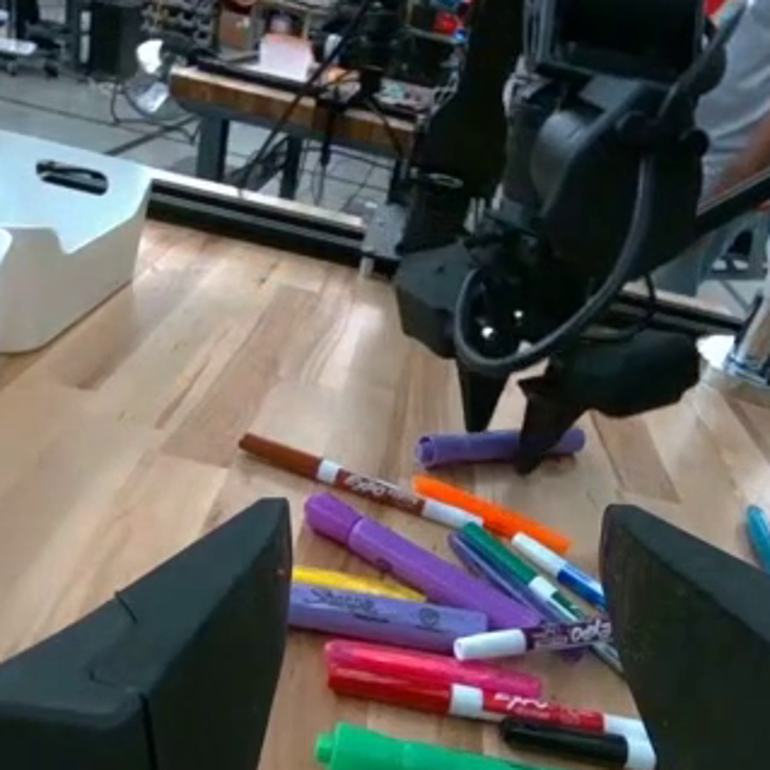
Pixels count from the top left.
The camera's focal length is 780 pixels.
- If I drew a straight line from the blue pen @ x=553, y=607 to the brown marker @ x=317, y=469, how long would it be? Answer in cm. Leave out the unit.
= 14.1
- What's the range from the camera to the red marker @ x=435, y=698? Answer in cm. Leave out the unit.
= 28.9
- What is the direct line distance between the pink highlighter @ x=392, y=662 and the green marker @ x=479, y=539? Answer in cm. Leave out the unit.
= 10.8
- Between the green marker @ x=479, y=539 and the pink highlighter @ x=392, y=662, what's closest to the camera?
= pink highlighter
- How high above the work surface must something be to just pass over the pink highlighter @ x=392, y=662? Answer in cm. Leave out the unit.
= 1.8
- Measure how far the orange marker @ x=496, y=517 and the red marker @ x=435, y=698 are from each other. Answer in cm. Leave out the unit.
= 13.6
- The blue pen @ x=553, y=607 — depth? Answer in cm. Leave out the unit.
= 35.3
